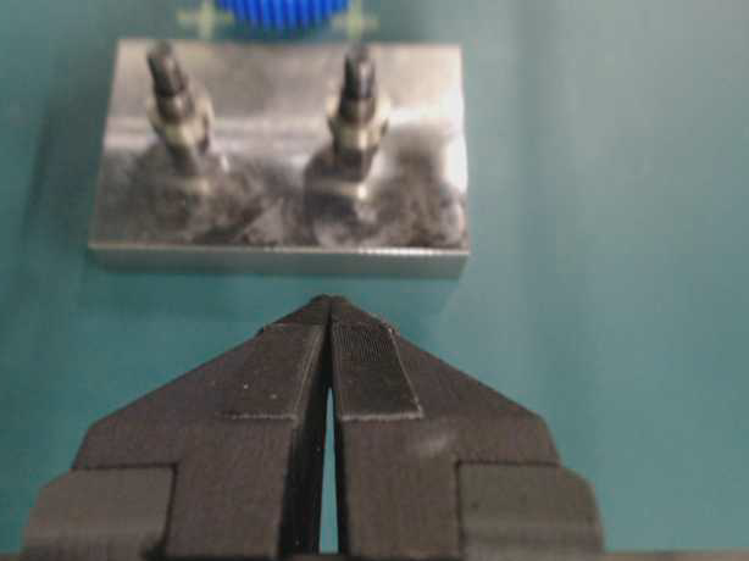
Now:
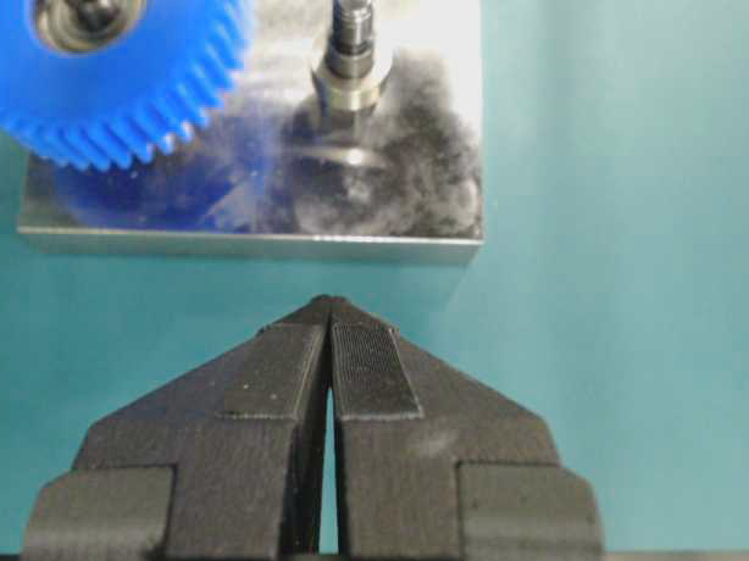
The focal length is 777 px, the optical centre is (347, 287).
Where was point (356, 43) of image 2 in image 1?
[362, 92]
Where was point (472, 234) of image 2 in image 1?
[460, 246]
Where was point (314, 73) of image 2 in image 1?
[329, 118]
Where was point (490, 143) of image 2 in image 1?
[474, 176]
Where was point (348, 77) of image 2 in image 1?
[356, 120]
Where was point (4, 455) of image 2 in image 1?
[70, 433]
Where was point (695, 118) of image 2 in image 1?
[646, 160]
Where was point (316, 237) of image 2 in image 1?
[332, 249]
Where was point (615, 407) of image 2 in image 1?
[585, 393]
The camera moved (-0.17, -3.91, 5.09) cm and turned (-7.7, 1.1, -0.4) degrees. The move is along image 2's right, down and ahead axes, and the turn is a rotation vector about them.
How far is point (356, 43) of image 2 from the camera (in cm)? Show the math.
In image 1: (362, 92)
Lens distortion: small
Corrected for the turn = (362, 92) rotated by (7.7, -1.1, 0.4) degrees = (349, -23)
Shift in y = -23 - 43 = -66 px
Pixels from centre = -23 - 287 = -310 px
Depth = (focal length × move down - pixels from centre × move ahead) / shift = (777 × (-3.91) - (-310) × 5.09) / (-66) = (-3038.07 - (-1577.9)) / (-66) = -1460.17 / (-66) = 22.1 cm
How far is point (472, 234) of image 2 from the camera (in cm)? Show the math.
In image 1: (460, 246)
Lens distortion: small
Corrected for the turn = (460, 246) rotated by (7.7, -1.1, 0.4) degrees = (447, 141)
Shift in y = 141 - 234 = -93 px
Pixels from centre = 141 - 287 = -146 px
Depth = (focal length × move down - pixels from centre × move ahead) / shift = (777 × (-3.91) - (-146) × 5.09) / (-93) = (-3038.07 - (-743.14)) / (-93) = -2294.93 / (-93) = 24.7 cm
